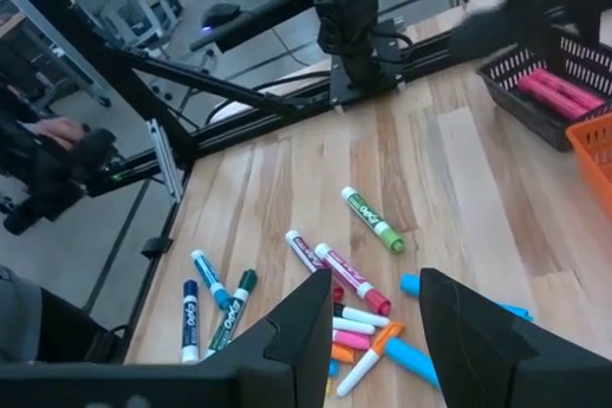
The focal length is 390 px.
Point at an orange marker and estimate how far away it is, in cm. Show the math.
Location: (394, 329)
Endpoints: (339, 396), (397, 323)
Apparent size = sqrt((397 - 339)**2 + (396 - 323)**2) = 93 px
True size ~ 8.5 cm
Depth = focal length * true size / apparent size = 390 * 8.5 / 93 = 35.6 cm
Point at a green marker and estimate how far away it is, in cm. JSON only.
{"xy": [389, 235], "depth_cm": 42.3}
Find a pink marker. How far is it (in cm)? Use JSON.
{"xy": [378, 303], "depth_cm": 38.0}
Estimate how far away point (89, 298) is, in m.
1.95
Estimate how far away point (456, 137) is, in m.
0.49
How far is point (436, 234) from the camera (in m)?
0.42
